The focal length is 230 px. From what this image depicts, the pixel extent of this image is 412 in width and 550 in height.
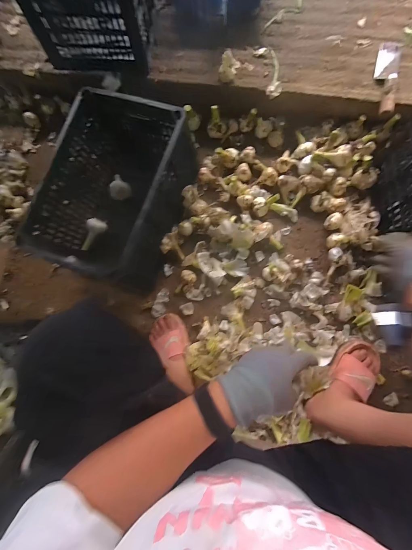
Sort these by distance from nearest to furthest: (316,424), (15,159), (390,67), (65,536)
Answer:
(65,536) < (316,424) < (390,67) < (15,159)

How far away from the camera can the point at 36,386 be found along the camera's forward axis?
33.6 cm

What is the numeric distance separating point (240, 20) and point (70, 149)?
0.660m

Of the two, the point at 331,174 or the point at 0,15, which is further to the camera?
the point at 0,15

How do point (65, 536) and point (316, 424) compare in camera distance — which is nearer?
point (65, 536)

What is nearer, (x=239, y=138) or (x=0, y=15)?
(x=239, y=138)

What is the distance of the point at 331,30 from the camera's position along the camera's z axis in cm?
68.8

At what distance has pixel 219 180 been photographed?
73.5 cm

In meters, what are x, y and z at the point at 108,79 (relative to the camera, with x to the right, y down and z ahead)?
(-0.314, -0.630, 0.743)

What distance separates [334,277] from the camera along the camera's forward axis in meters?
0.668

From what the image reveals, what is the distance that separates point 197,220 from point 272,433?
59.2 centimetres

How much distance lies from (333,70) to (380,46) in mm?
147

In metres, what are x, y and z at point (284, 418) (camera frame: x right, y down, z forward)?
(0.194, 0.351, 0.566)

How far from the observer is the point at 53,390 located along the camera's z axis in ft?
1.223

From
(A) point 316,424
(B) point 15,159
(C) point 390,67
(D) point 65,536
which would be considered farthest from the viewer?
(B) point 15,159

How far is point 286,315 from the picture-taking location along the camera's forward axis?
2.199 ft

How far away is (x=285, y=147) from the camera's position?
79.8cm

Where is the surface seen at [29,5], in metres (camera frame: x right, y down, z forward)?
(-0.473, -0.723, 0.620)

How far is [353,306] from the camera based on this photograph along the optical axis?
65.3 centimetres

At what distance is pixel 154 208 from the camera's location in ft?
1.897

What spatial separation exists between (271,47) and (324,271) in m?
0.688

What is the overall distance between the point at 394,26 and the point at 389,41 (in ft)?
0.179

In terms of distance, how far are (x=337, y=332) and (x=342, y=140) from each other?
0.568 metres
